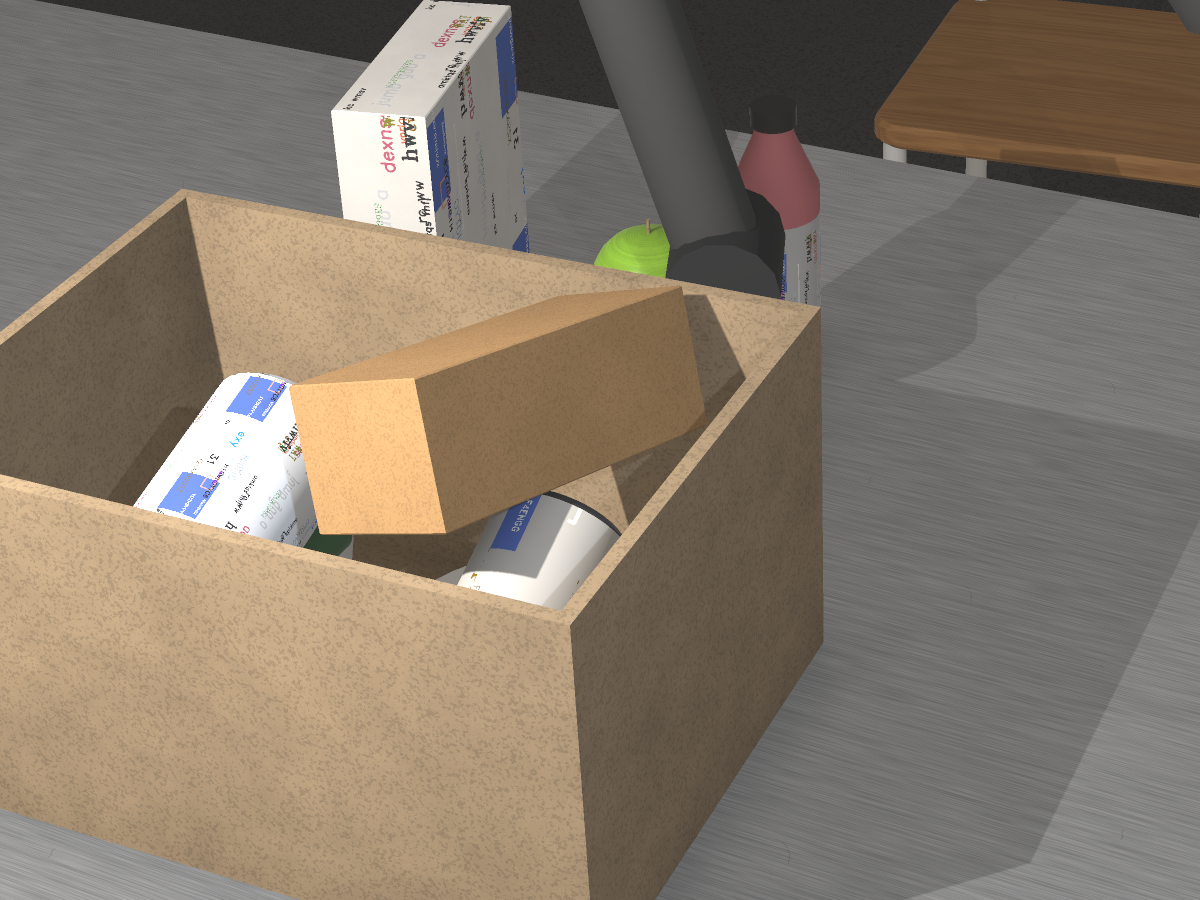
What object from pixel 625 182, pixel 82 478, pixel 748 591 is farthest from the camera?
pixel 625 182

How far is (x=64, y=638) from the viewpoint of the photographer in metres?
1.32

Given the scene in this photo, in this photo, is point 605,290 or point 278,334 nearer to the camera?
point 605,290

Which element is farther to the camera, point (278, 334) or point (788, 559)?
point (278, 334)

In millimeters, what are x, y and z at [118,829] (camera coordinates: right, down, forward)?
(-252, 199, 1378)

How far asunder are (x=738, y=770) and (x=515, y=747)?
0.23 m

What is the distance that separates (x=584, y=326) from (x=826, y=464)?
1.210 ft

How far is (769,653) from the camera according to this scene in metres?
1.42

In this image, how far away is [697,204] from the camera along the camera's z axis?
5.187 feet

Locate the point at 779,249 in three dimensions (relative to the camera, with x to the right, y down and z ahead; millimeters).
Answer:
(111, -124, 1626)

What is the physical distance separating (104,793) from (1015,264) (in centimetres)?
80.0

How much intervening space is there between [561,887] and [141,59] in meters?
1.18

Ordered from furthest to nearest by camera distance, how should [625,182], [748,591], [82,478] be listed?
1. [625,182]
2. [82,478]
3. [748,591]

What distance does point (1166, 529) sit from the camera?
1.57m

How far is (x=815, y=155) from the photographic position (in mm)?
2016

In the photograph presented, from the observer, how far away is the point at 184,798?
4.395 feet

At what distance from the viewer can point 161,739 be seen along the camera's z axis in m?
1.32

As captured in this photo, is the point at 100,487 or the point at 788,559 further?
the point at 100,487

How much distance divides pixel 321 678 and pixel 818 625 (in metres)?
0.35

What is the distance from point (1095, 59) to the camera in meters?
3.23

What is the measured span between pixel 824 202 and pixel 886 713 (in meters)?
0.60

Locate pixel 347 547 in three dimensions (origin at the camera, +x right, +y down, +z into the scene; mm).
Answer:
(-144, 55, 1494)

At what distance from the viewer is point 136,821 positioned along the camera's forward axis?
1367 millimetres
